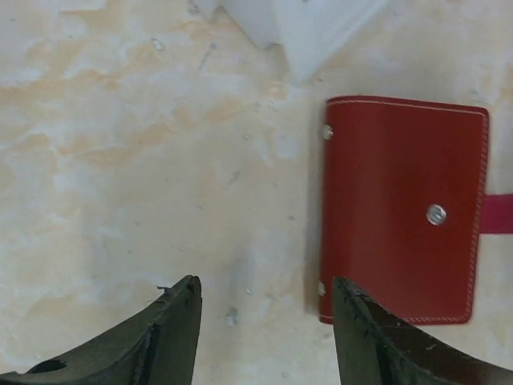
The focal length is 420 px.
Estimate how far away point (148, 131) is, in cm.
18.8
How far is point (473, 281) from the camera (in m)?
0.202
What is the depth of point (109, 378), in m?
0.066
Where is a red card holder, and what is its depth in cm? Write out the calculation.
Position in the image: (408, 211)
Opposite edges: (435, 323), (440, 104)
Size in the image = √((440 − 435)² + (323 − 104)²) = 219 px
Physical size ≈ 10.2 cm
Depth = focal length × physical size ÷ size in the image = 420 × 10.2 ÷ 219 = 19.6 cm
